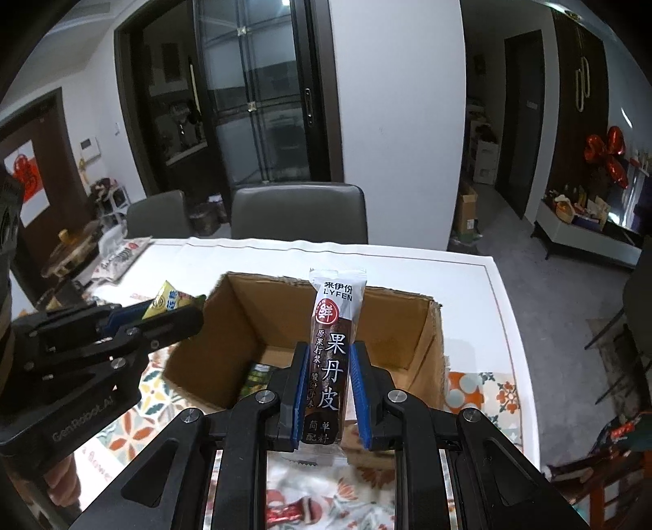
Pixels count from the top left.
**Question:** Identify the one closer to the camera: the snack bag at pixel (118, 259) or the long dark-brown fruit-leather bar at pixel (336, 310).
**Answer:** That's the long dark-brown fruit-leather bar.

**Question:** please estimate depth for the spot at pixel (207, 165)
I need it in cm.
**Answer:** Roughly 211.6 centimeters.

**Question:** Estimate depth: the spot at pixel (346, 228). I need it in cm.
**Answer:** Roughly 58.0 centimeters.

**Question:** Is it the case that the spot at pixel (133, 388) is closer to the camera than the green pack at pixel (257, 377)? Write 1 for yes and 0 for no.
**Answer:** 1

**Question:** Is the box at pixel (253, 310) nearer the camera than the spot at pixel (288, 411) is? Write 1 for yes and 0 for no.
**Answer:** 0

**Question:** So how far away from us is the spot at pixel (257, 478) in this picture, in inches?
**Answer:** I'd estimate 1.8 inches.

